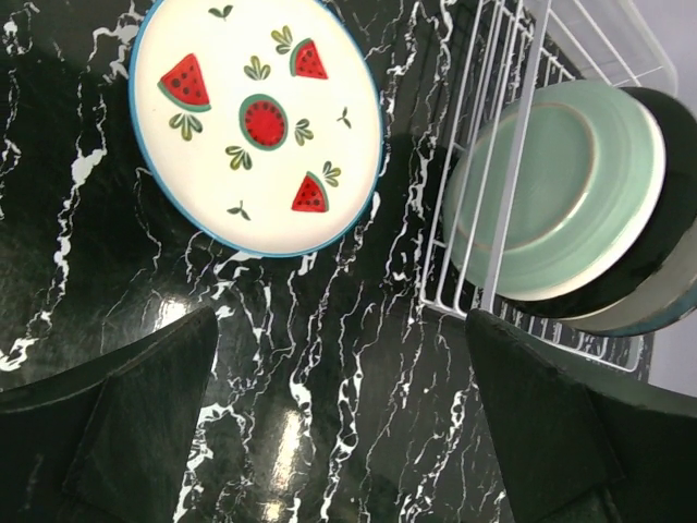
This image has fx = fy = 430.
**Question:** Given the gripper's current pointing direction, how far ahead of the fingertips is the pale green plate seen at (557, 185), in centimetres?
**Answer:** Roughly 18.3 cm

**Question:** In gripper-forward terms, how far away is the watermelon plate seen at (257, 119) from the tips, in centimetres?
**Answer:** Roughly 20.6 cm

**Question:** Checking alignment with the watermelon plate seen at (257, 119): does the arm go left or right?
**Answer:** Left

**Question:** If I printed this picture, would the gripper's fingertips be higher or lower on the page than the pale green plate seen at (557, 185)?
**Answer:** Lower

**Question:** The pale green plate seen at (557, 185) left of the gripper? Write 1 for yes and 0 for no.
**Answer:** 0

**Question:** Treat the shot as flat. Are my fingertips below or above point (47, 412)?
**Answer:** Above

